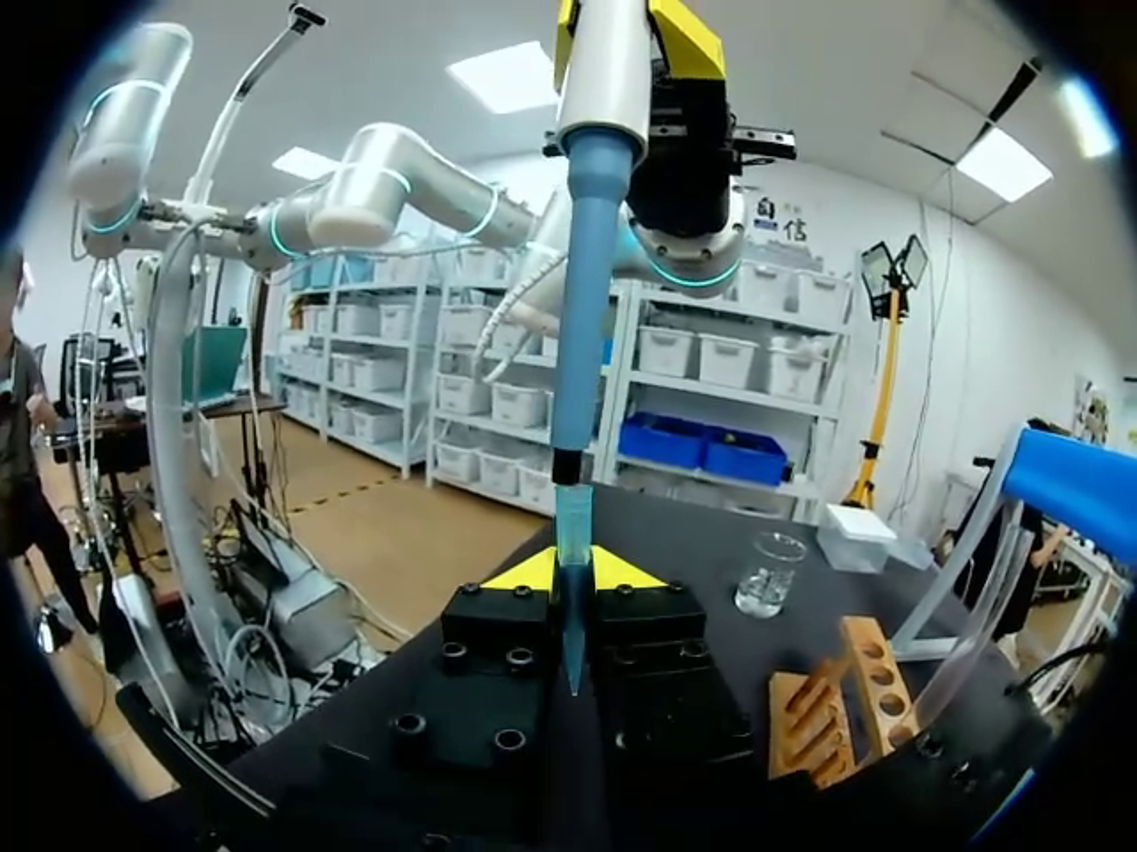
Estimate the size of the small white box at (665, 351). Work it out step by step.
Physical span ~ 24.4 cm
Edges: (640, 347), (688, 355)
Span in pixels = sqrt((688 - 640)**2 + (355 - 347)**2) = 49 px
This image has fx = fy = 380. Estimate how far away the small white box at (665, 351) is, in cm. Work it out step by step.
Distance = focal length * physical span / span in pixels = 380 * 24.4 / 49 = 189.2 cm
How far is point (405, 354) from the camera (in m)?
2.900
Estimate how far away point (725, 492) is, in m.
2.050
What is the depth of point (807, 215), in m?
1.861
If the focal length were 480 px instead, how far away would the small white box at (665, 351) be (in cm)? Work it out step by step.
Distance = focal length * physical span / span in pixels = 480 * 24.4 / 49 = 239.0 cm
